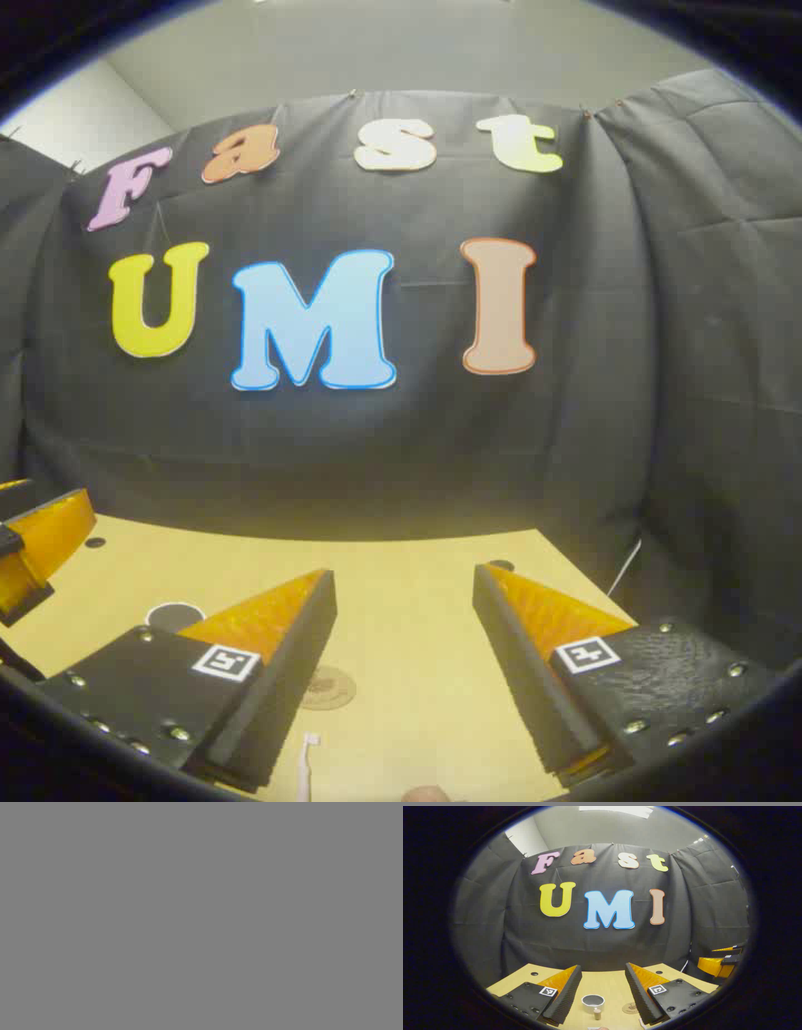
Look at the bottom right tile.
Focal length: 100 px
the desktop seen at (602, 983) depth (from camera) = 39.1 cm
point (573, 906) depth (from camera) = 56.0 cm
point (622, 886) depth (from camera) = 56.3 cm
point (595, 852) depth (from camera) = 56.8 cm
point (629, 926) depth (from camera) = 55.3 cm
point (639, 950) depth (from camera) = 56.3 cm
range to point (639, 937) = 56.3 cm
